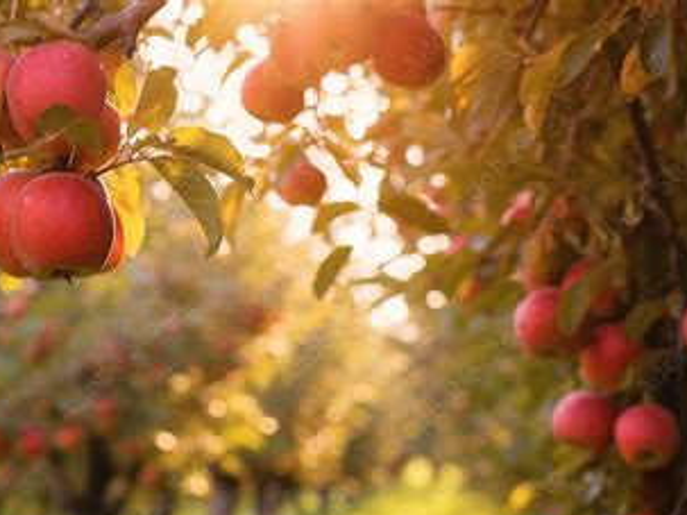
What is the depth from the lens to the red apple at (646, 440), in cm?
173.2
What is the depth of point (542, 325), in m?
1.78
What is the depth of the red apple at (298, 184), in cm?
167.5
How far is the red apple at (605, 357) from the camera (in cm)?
180.0
